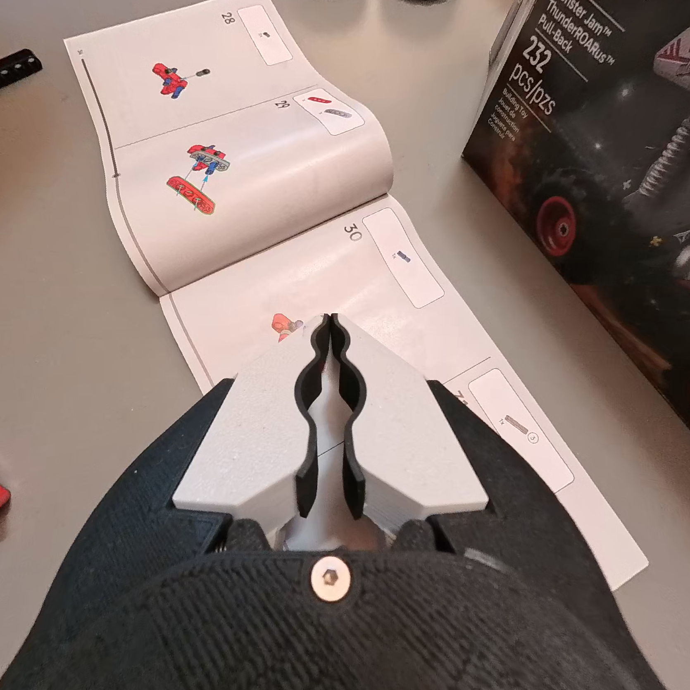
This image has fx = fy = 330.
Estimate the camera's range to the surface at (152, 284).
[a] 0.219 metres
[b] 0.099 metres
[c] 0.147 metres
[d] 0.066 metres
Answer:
c
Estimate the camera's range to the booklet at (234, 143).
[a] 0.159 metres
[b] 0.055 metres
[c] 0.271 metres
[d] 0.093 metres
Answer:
a
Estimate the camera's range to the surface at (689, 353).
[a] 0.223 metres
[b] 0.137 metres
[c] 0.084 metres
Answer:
b
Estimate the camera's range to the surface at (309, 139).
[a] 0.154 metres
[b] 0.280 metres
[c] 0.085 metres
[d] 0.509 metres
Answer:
a
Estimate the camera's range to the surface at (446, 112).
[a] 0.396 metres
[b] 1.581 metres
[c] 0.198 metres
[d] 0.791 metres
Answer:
c
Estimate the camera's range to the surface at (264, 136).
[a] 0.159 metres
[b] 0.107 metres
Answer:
a
